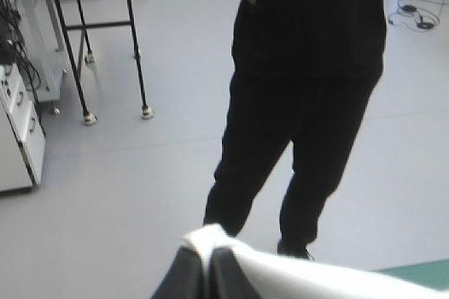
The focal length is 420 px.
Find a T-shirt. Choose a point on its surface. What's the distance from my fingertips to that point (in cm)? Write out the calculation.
Where the fingertips would meet: pixel (210, 277), depth ≈ 12.0 cm
T-shirt: pixel (315, 29), depth ≈ 102.0 cm
Ahead = object depth - fingertip depth = 102.0 - 12.0 = 90.0 cm
Right of the fingertips ≈ 26.4 cm
Down from the fingertips ≈ -36.2 cm
Total distance = √(ahead² + right² + down²) = √(90.0² + 26.4² + (-36.2)²) = 100.5 cm
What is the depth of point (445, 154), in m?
2.251
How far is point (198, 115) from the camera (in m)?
2.780
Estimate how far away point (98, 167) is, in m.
2.386
